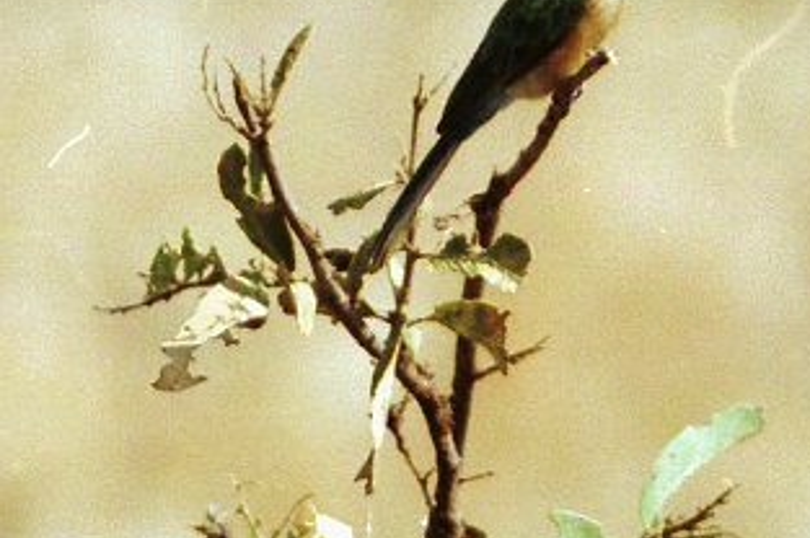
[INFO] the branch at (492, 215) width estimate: 0.009 m
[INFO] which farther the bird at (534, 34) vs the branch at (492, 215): The bird
